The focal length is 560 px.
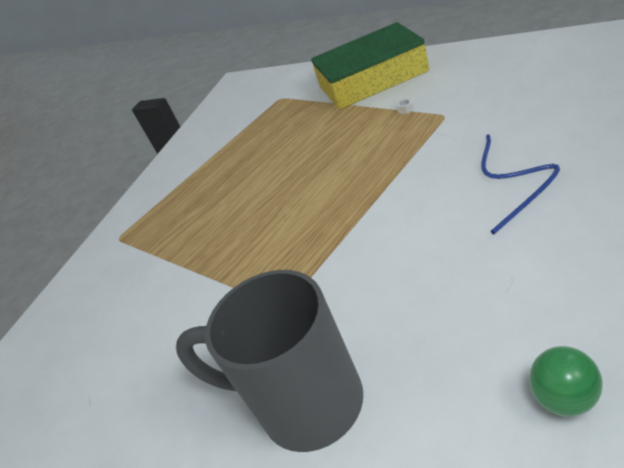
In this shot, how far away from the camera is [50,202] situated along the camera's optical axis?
2.486m

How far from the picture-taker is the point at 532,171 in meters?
0.442

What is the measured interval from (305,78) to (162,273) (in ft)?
1.108

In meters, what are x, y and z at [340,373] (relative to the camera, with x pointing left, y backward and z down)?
(-0.016, -0.307, 0.077)

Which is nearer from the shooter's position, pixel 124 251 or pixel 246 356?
pixel 246 356

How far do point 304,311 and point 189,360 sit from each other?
0.244ft

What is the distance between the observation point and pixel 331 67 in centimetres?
61.6

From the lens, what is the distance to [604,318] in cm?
32.8

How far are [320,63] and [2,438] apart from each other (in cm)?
46.7

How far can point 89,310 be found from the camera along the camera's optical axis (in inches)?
19.26

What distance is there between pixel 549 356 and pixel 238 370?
0.526ft

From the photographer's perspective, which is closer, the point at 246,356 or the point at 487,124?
the point at 246,356

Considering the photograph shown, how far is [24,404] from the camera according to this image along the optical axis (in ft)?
1.407

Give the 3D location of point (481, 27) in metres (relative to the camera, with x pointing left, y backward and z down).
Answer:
(-0.774, -2.502, -0.943)

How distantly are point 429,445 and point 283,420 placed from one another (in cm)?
8.2

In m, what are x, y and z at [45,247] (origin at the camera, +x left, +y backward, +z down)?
(1.031, -2.215, 0.052)

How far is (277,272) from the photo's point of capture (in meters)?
0.320

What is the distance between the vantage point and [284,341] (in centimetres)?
35.7

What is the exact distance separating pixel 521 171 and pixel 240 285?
25.7 centimetres

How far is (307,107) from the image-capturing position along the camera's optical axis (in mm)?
648

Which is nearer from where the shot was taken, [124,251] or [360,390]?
[360,390]
